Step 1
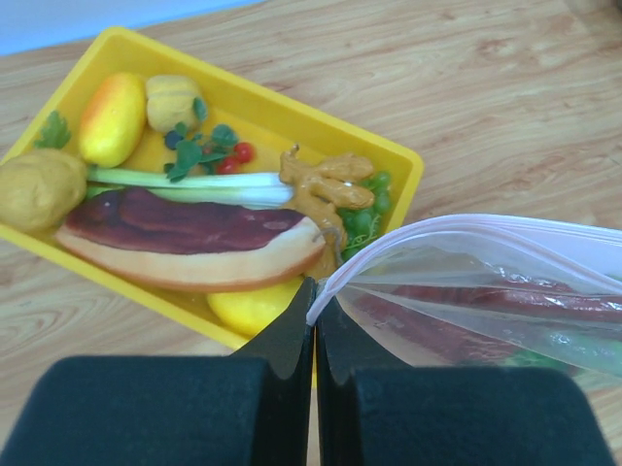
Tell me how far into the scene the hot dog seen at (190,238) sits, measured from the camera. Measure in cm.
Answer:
33.0
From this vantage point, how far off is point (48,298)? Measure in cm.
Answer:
38.4
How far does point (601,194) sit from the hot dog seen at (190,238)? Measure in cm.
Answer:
47.2
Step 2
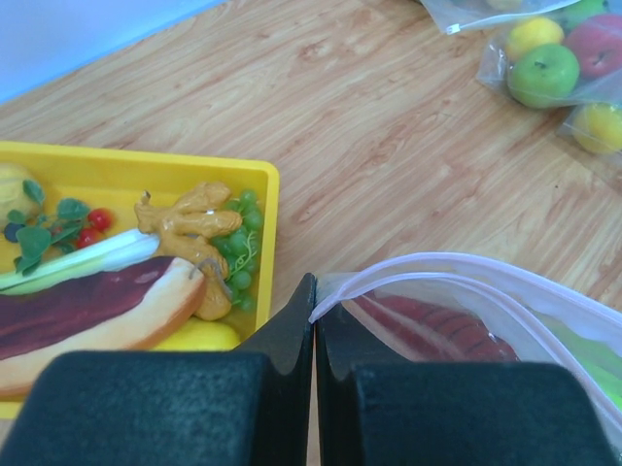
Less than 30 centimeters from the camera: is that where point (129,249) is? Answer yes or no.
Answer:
no
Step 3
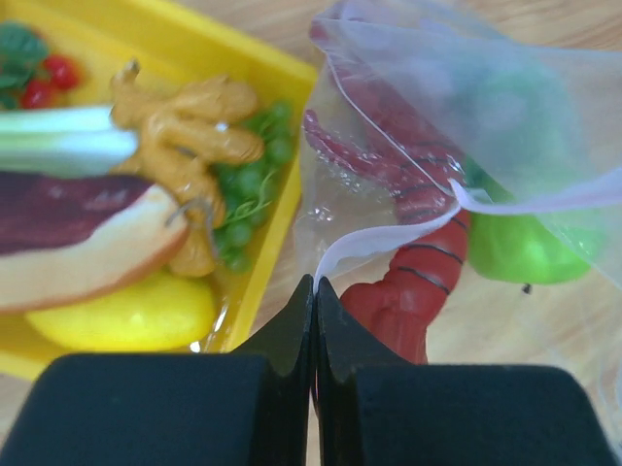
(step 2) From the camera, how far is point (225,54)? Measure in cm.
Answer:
52.3
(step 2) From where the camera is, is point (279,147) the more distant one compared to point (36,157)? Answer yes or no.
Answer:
yes
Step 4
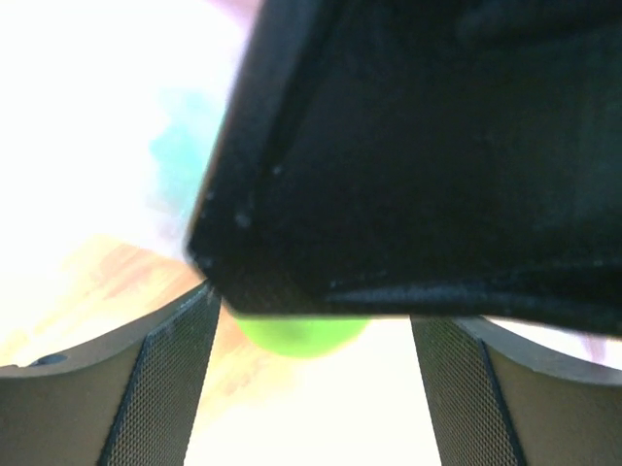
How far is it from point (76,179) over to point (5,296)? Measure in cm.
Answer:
7.5
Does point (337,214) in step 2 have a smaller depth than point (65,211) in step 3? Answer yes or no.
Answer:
no
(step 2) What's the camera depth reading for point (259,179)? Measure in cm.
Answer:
39.9
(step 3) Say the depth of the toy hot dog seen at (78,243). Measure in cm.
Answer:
20.4
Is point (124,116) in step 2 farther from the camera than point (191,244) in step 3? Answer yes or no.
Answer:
yes
